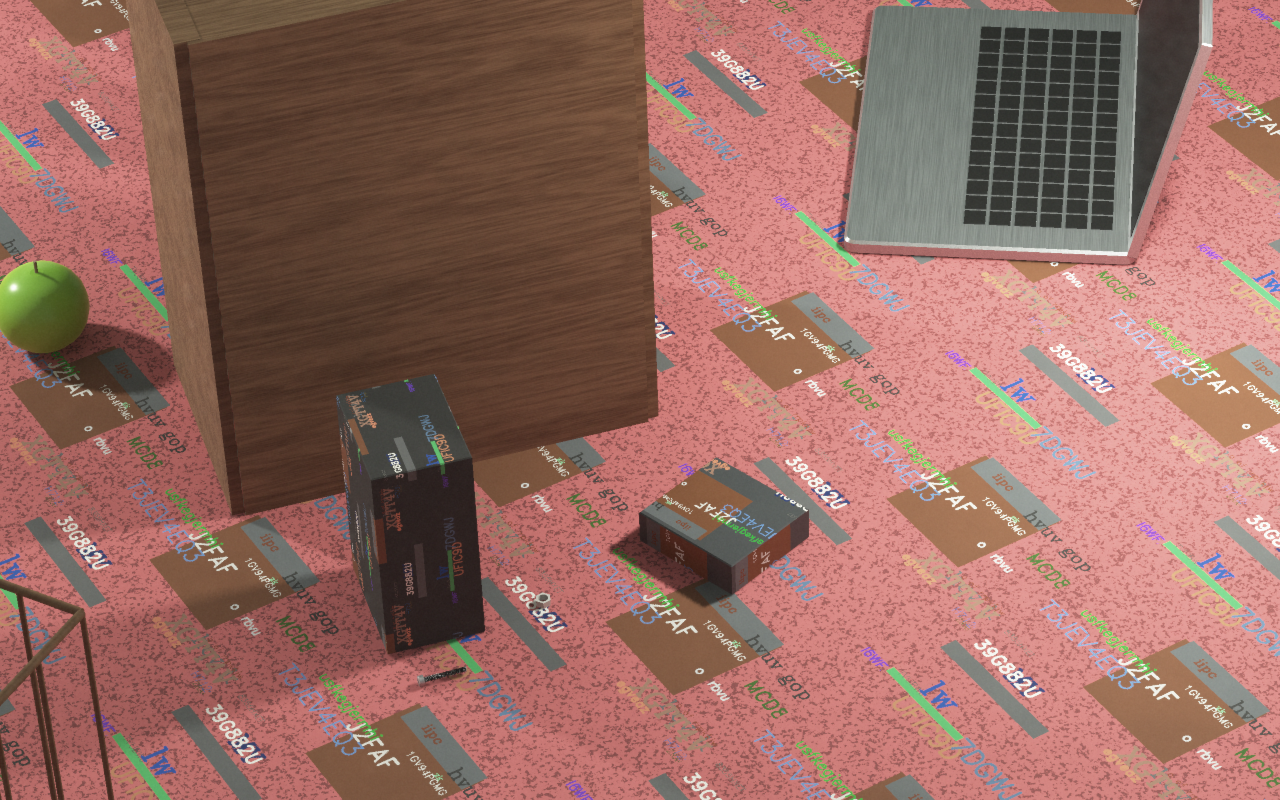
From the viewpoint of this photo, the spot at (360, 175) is 2.71 m away.
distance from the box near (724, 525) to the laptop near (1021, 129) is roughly 0.53 m
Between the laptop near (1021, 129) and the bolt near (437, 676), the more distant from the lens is the laptop.
